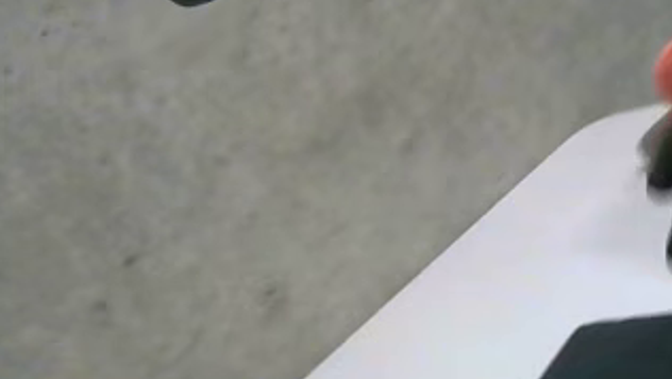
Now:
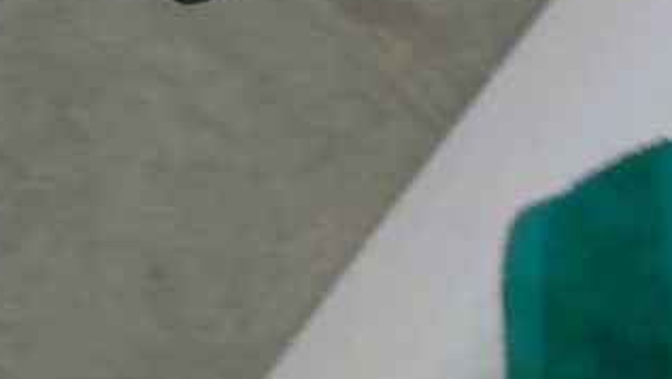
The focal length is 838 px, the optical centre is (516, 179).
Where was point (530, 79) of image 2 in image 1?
out of view
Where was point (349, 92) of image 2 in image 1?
out of view
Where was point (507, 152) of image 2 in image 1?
out of view
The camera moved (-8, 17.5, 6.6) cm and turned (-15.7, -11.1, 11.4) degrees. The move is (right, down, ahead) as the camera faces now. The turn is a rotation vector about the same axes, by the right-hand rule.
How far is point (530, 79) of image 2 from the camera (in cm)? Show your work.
In image 1: out of view, so can't triangulate
Estimated depth ≈ 57.6 cm
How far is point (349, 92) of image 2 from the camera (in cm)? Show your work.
In image 1: out of view, so can't triangulate
Estimated depth ≈ 59.9 cm
